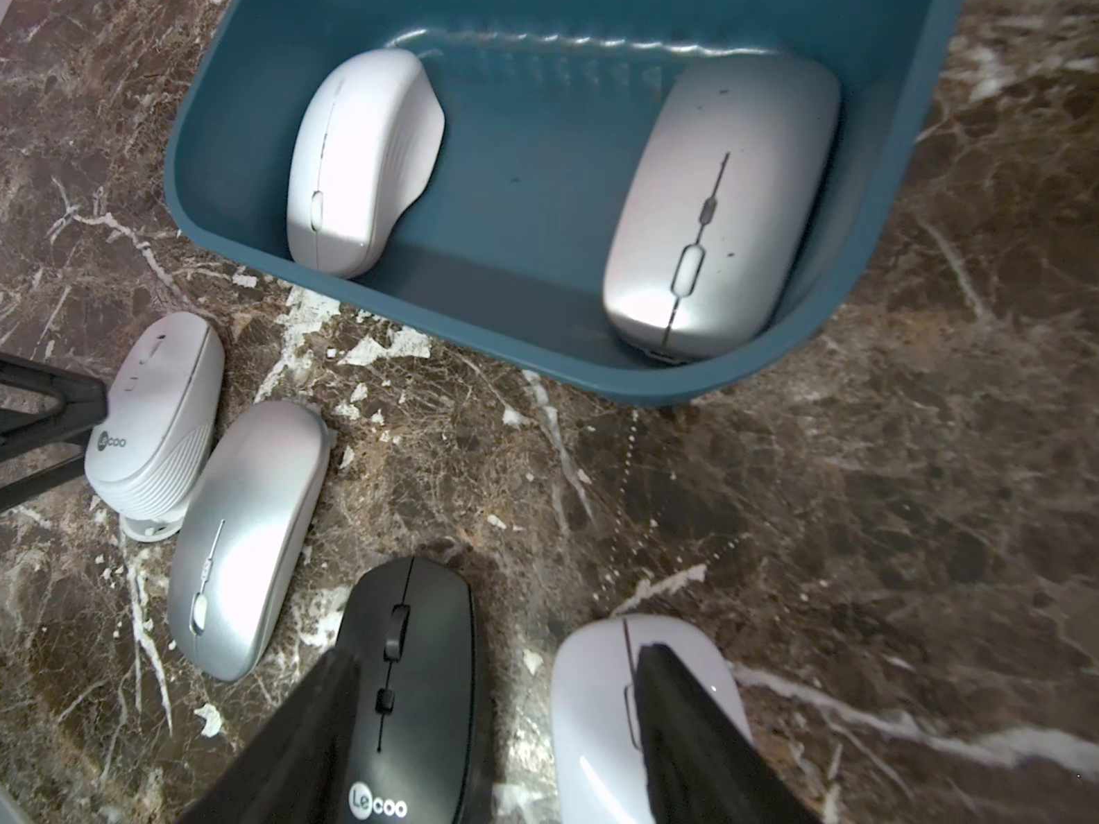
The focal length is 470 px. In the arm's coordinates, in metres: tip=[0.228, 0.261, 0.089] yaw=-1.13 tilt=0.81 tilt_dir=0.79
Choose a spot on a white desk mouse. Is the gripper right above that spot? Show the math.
White desk mouse: at (255, 496)
Where the gripper would land: (565, 624)
Gap right in the picture ≈ -0.122 m
Gap up in the picture ≈ 0.043 m
Picture right, in the arm's axes = (cos(yaw), sin(yaw)) = (cos(-1.13), sin(-1.13)) = (0.427, -0.904)
Picture up, in the arm's axes = (-sin(yaw), cos(yaw)) = (0.904, 0.427)
Move = gap right × picture right + gap up × picture up = -0.122 × (0.427, -0.904) + 0.043 × (0.904, 0.427) = (-0.013, 0.129) m
New position = tip + move = (0.228, 0.261) + (-0.013, 0.129) = (0.215, 0.390) m
Distance to move = √((-0.013)² + 0.129²) = 0.130 m
Lined up (within 0.02 m)? 0.130 ≥ 0.02, so no
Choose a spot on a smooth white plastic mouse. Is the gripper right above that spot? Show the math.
Smooth white plastic mouse: at (149, 447)
Where the gripper would land: (565, 624)
Gap right in the picture ≈ -0.184 m
Gap up in the picture ≈ 0.066 m
Picture right, in the arm's axes = (cos(yaw), sin(yaw)) = (cos(-1.13), sin(-1.13)) = (0.427, -0.904)
Picture up, in the arm's axes = (-sin(yaw), cos(yaw)) = (0.904, 0.427)
Move = gap right × picture right + gap up × picture up = -0.184 × (0.427, -0.904) + 0.066 × (0.904, 0.427) = (-0.019, 0.195) m
New position = tip + move = (0.228, 0.261) + (-0.019, 0.195) = (0.209, 0.456) m
Distance to move = √((-0.019)² + 0.195²) = 0.196 m
Lined up (within 0.02 m)? 0.196 ≥ 0.02, so no
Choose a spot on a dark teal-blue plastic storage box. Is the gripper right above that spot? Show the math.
Dark teal-blue plastic storage box: at (551, 71)
Where the gripper would land: (565, 624)
Gap right in the picture ≈ 0.006 m (as if seen from straight overhead; perspective puts the point's pixel left of the landing spot)
Gap up in the picture ≈ 0.221 m
Picture right, in the arm's axes = (cos(yaw), sin(yaw)) = (cos(-1.13), sin(-1.13)) = (0.427, -0.904)
Picture up, in the arm's axes = (-sin(yaw), cos(yaw)) = (0.904, 0.427)
Move = gap right × picture right + gap up × picture up = 0.006 × (0.427, -0.904) + 0.221 × (0.904, 0.427) = (0.202, 0.089) m
New position = tip + move = (0.228, 0.261) + (0.202, 0.089) = (0.430, 0.350) m
Distance to move = √(0.202² + 0.089²) = 0.221 m
Lined up (within 0.02 m)? 0.221 ≥ 0.02, so no
